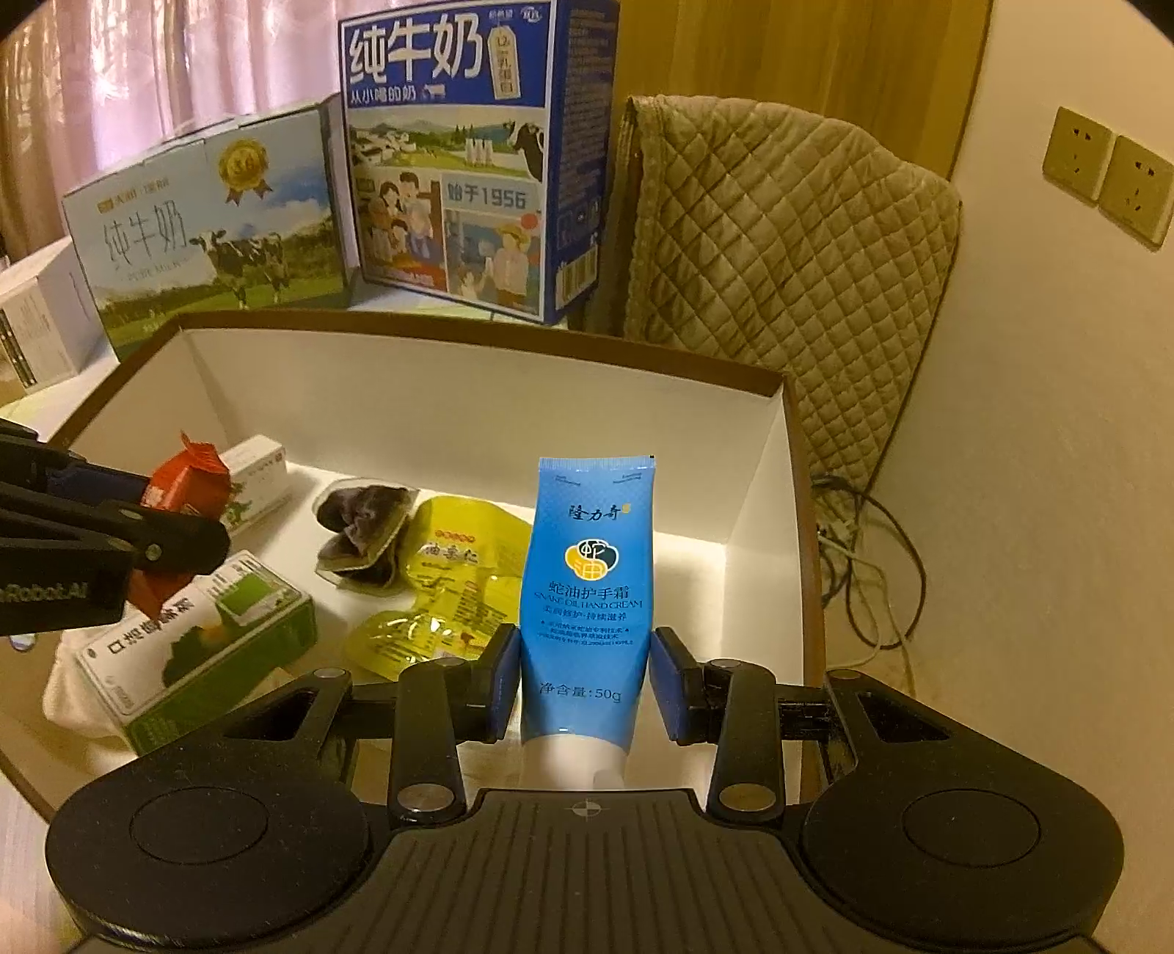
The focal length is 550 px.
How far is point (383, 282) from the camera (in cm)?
49.3
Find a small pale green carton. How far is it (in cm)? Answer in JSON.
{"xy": [165, 677], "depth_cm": 16.5}
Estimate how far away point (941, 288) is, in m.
0.543
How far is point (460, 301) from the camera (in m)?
0.471
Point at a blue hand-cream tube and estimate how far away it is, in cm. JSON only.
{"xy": [585, 624], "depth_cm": 14.7}
